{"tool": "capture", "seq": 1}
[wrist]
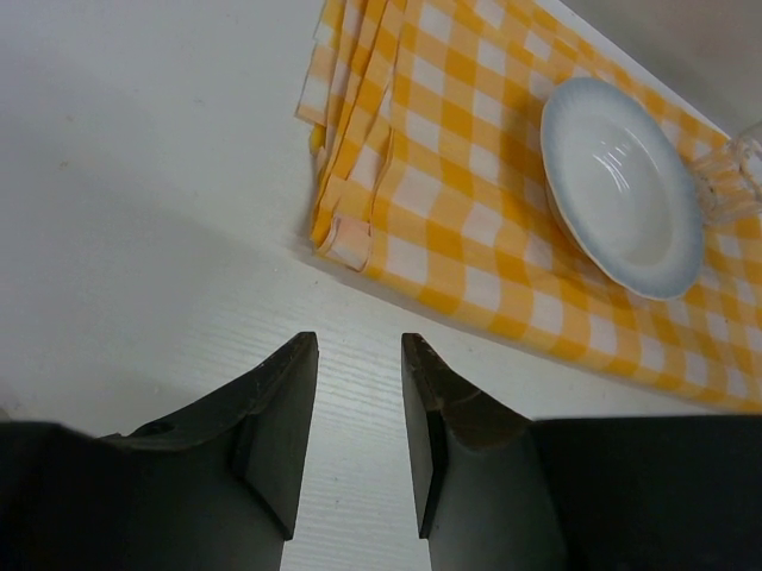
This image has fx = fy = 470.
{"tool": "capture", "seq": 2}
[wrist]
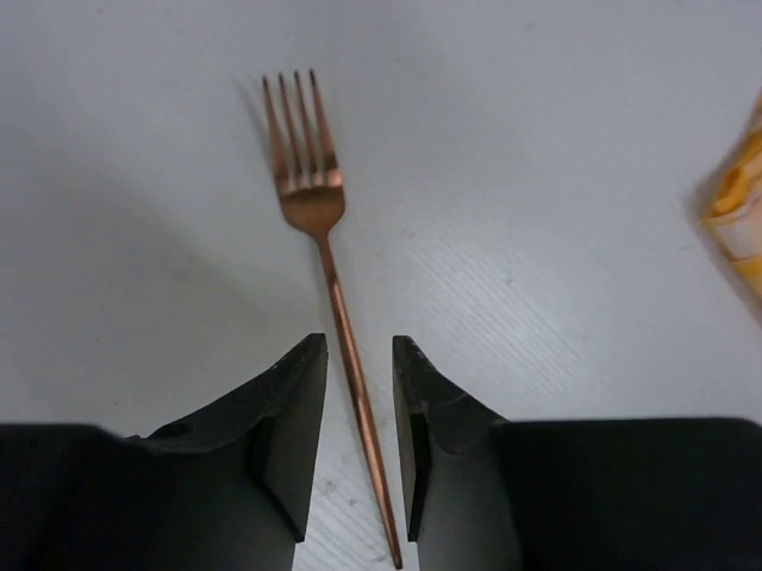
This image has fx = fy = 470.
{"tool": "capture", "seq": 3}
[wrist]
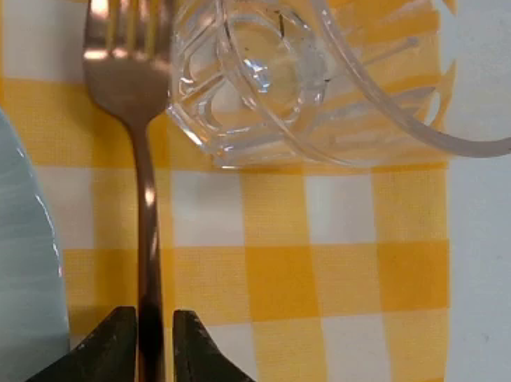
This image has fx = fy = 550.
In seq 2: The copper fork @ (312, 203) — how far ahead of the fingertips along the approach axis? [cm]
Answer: 6.5 centimeters
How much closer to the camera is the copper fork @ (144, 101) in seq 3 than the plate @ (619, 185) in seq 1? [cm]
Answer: 22.9 centimeters
